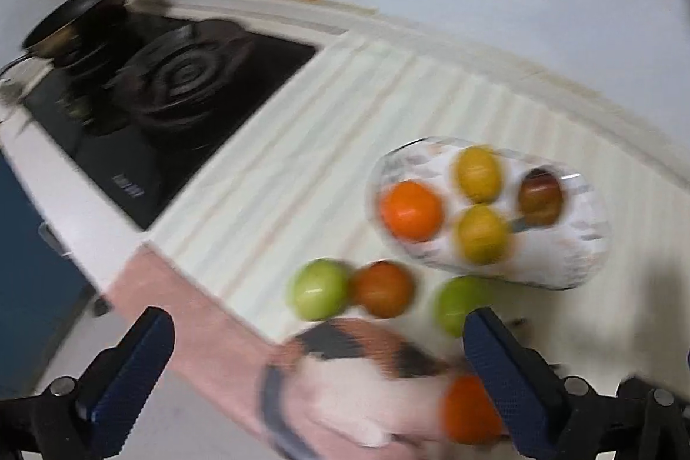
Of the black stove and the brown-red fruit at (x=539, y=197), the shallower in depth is the brown-red fruit.
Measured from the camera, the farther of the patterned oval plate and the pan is the pan.
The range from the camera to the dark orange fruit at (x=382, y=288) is 12 in.
